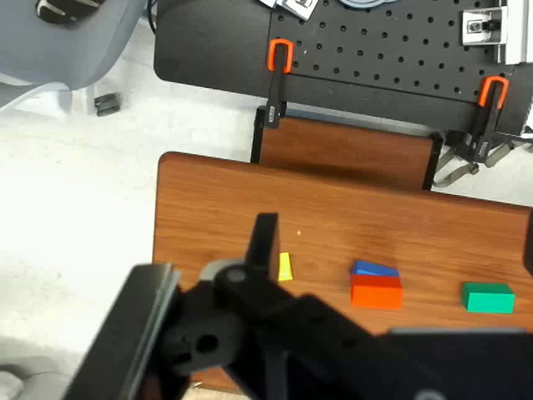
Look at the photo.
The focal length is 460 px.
Operator: open gripper how much for the orange block at (376, 291)?
Robot: Somewhere near 40 millimeters.
Operator: wondering how long the orange block at (376, 291) is
Robot: I'd put the orange block at (376, 291) at 65 millimeters.
